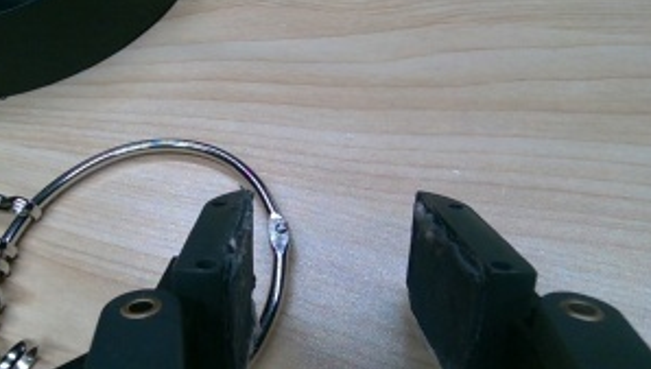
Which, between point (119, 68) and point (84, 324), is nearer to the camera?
point (84, 324)

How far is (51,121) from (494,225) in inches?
5.93

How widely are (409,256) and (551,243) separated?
1.46 inches

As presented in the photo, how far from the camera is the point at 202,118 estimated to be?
0.522 feet

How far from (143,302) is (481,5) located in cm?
16.5

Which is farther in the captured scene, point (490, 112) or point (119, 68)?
point (119, 68)

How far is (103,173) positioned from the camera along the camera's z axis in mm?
148

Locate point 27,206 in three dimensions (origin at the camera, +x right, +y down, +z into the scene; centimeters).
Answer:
(-8.9, 0.6, 13.5)

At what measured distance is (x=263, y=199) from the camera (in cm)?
13.4

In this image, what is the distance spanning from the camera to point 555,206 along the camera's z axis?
0.131 metres

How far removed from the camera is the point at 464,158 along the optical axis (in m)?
0.142

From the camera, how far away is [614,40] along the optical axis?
16.7cm

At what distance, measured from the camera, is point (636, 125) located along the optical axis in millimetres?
145

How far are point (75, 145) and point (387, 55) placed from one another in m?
0.112

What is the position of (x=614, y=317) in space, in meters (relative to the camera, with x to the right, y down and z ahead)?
(0.041, 0.019, 0.069)

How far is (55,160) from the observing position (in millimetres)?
153

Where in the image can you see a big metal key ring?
[160,160]
